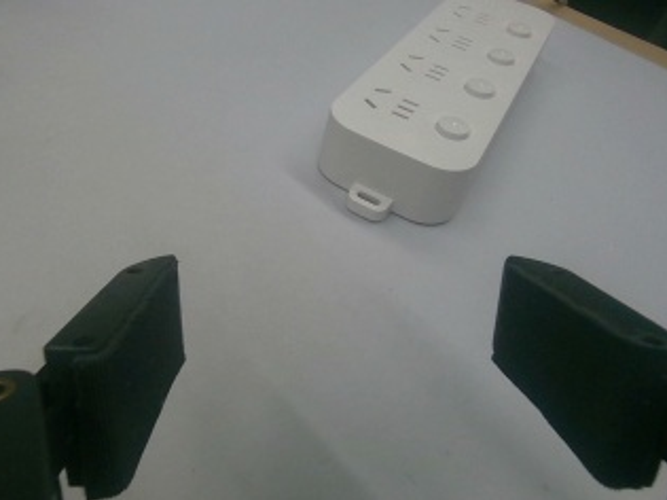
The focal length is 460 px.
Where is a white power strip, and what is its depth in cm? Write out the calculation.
Position in the image: (420, 111)
Edge pixels: (370, 70), (494, 135)
Size in pixels = √((494 − 370)² + (135 − 70)²) = 140 px
Real size ≈ 6.5 cm
Distance = focal length × real size ÷ size in pixels = 460 × 6.5 ÷ 140 = 21.4 cm
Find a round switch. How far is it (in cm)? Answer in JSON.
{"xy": [452, 126], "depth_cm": 19.5}
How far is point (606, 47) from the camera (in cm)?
34.9
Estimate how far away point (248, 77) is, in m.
0.265
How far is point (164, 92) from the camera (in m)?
0.246
